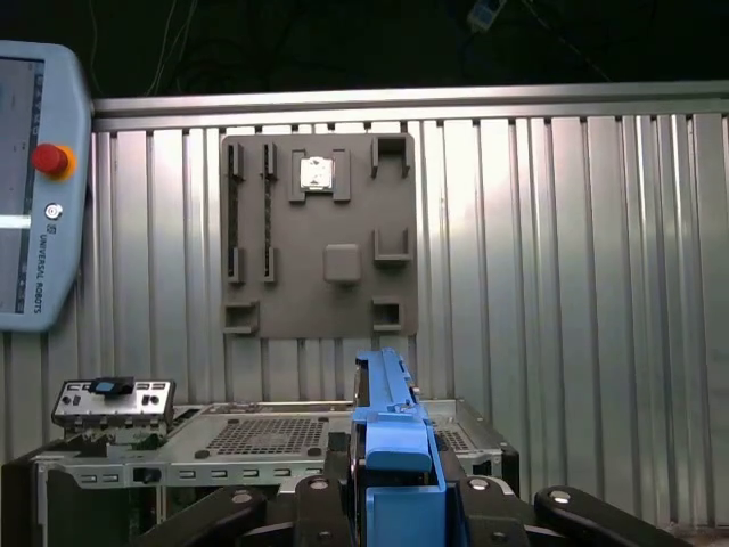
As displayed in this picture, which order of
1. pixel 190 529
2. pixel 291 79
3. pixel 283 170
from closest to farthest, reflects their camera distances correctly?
pixel 190 529
pixel 283 170
pixel 291 79

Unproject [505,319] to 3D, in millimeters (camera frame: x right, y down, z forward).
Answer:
(153, 44, 491)

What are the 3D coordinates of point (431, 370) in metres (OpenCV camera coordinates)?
(0.072, 0.099, 0.487)

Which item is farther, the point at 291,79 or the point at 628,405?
the point at 291,79

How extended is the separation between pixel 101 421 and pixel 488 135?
461mm

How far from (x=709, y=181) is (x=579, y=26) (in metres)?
1.111

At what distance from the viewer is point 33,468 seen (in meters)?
0.312

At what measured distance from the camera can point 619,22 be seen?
1357 mm

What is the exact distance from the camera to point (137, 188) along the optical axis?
19.30 inches

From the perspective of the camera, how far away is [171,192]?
1.610 feet

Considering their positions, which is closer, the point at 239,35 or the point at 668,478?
the point at 668,478

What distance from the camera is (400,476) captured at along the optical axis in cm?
11.7

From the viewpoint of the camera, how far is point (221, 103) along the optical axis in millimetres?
492

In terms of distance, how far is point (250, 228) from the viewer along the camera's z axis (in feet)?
1.569

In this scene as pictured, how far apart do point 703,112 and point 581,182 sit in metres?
0.161

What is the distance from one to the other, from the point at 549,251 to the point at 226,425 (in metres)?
0.376

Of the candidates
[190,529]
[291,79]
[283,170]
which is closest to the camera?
[190,529]

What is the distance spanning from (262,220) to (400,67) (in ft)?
3.489

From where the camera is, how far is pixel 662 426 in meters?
0.488

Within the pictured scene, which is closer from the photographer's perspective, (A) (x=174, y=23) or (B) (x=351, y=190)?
(B) (x=351, y=190)

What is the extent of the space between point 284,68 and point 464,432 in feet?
4.173

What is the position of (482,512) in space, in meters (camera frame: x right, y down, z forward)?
(0.025, 0.050, 0.097)

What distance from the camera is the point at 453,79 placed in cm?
135.0
